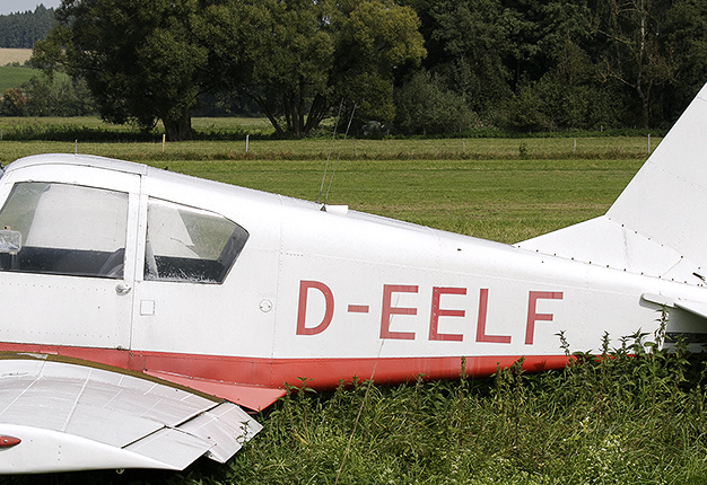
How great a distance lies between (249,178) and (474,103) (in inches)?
1896

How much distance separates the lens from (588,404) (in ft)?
21.0

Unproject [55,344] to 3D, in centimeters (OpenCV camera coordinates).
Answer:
(-183, 63, 585)

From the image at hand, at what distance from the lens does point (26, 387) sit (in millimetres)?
5091

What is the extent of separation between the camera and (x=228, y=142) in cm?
5482

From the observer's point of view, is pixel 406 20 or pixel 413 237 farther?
pixel 406 20

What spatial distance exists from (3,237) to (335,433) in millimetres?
2395

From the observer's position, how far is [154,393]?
17.9 feet

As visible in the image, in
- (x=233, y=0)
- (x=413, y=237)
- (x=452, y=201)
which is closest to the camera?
(x=413, y=237)

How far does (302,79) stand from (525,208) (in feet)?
143

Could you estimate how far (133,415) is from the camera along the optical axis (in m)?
4.83

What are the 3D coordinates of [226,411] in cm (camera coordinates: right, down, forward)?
(-73, 98, 552)

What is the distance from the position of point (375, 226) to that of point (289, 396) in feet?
4.06

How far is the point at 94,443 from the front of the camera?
4185 mm

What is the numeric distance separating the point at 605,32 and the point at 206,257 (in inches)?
2987

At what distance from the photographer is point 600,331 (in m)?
6.68

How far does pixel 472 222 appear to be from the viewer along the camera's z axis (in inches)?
762

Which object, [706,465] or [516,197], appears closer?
[706,465]

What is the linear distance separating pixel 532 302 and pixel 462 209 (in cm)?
1631

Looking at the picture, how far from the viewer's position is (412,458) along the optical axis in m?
5.87

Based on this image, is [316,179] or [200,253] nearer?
[200,253]

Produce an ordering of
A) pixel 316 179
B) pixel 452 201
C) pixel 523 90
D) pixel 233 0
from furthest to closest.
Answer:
pixel 523 90, pixel 233 0, pixel 316 179, pixel 452 201

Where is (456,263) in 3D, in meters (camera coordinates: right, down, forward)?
(0.67, 0.14, 6.35)
